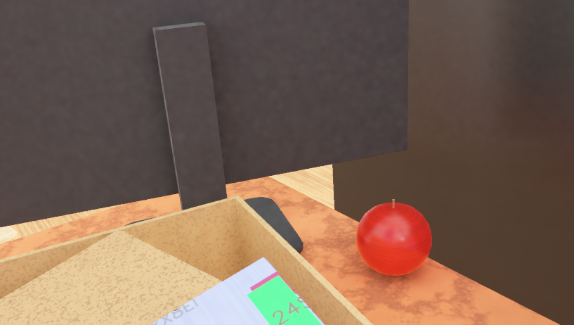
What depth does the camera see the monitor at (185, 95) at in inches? The monitor at (185, 95) is at a depth of 24.8 inches.
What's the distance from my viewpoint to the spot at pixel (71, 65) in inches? The estimated depth of the spot at pixel (71, 65) from the camera is 23.9 inches.
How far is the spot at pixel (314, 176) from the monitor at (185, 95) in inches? A string stretched from the spot at pixel (314, 176) to the monitor at (185, 95) would measure 86.4 inches.
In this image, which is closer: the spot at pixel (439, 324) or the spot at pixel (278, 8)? Looking at the spot at pixel (439, 324) and the spot at pixel (278, 8), the camera sits closer to the spot at pixel (439, 324).
